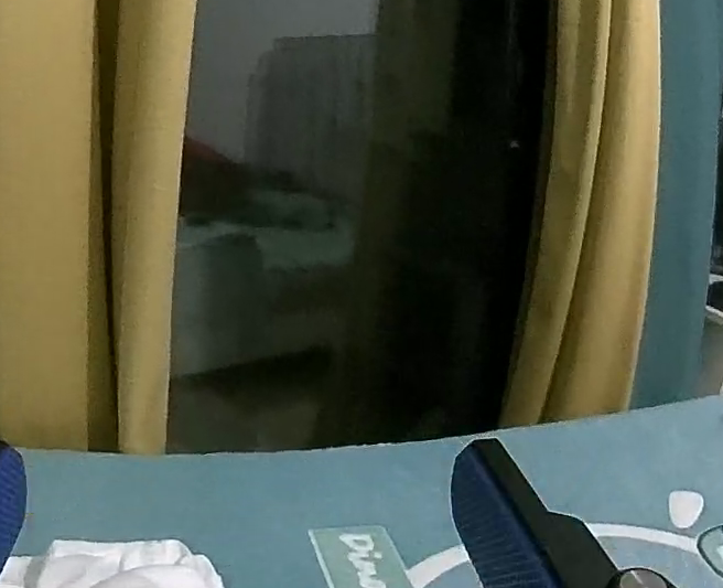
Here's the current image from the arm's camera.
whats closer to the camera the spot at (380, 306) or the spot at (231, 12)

The spot at (231, 12)

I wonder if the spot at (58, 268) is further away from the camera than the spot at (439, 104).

No

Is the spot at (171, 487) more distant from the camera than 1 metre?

No

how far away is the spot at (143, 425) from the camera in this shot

0.613 metres

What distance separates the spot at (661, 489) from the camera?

0.591 metres

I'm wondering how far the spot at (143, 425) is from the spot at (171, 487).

0.091 metres

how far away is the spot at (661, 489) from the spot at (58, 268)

0.599 metres

